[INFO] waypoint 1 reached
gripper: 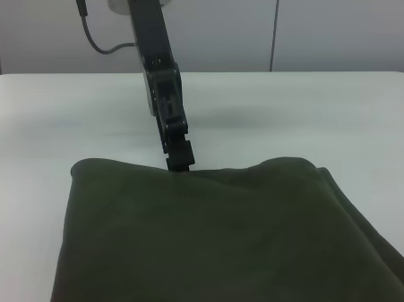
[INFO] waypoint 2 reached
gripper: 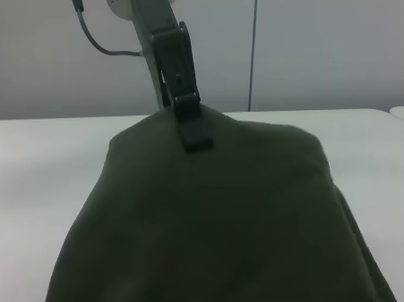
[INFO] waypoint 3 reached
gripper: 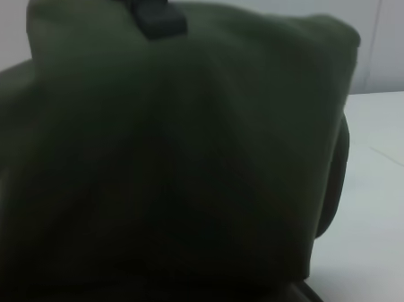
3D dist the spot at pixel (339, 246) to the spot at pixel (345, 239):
1.5 centimetres
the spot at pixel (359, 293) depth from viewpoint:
38.5 centimetres
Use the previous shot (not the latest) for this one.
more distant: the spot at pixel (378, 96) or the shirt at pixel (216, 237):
the spot at pixel (378, 96)
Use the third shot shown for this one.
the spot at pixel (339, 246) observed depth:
45.3 centimetres
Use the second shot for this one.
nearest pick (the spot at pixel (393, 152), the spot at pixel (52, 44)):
the spot at pixel (393, 152)
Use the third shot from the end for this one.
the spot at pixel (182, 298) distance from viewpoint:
32.9 centimetres
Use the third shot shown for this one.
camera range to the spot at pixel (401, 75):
102.6 centimetres
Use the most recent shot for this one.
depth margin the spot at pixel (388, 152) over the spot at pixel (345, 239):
22.0 centimetres
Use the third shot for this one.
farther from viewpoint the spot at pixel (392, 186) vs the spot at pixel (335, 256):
the spot at pixel (392, 186)
